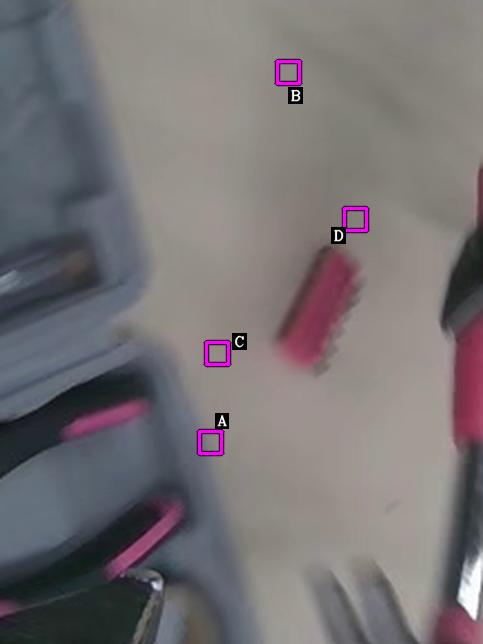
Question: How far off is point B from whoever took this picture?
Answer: 13.1 inches

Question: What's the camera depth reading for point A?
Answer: 11.5 inches

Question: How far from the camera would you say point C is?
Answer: 11.7 inches

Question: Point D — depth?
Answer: 13.9 inches

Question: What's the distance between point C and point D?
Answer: 3.7 inches

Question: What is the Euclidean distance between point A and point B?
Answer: 5.7 inches

